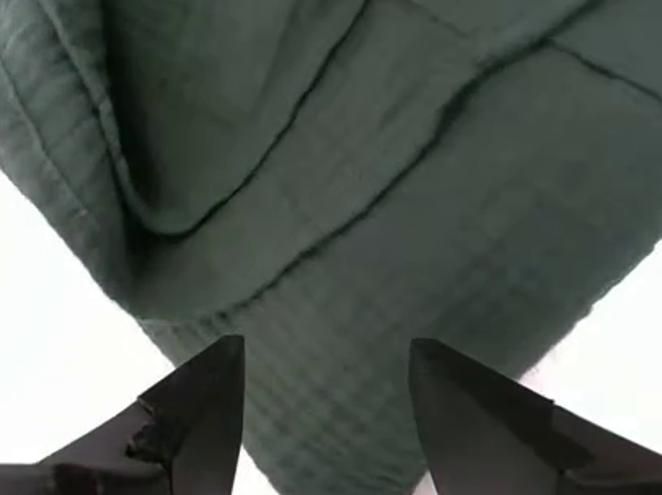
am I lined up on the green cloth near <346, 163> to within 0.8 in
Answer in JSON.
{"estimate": false}

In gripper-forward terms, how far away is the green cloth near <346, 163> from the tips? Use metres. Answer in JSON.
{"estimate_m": 0.053}

